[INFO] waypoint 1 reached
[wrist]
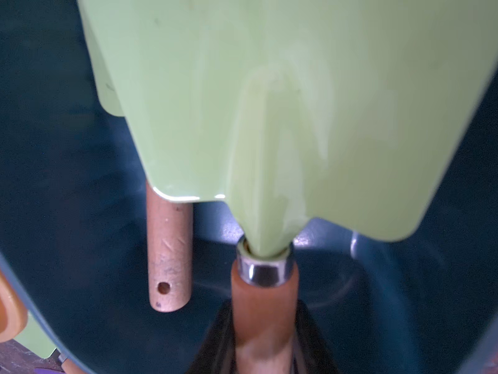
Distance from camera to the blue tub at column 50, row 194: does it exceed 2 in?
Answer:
yes
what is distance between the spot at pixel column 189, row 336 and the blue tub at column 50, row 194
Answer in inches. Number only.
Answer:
4.1
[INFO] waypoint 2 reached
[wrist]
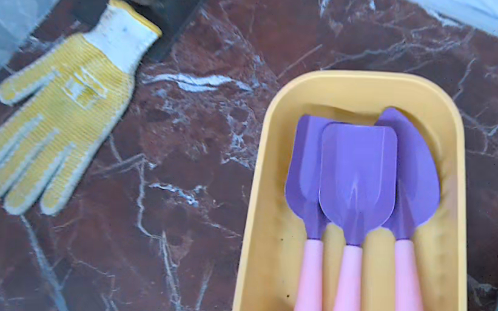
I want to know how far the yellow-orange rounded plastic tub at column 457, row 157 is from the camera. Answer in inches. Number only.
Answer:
11.6
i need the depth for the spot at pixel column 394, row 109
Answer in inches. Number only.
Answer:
13.6
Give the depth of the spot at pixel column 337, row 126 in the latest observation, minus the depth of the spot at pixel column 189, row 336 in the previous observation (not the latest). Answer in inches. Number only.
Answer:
9.1
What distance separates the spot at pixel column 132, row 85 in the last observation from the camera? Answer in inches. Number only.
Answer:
19.0
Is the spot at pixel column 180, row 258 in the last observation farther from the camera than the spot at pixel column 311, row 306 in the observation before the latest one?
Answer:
yes
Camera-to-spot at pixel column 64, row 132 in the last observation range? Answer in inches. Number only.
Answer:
19.1
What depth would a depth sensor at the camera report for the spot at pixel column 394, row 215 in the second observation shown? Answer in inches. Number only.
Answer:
13.9
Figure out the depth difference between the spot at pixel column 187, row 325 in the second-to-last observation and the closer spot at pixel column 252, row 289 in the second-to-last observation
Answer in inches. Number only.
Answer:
2.8
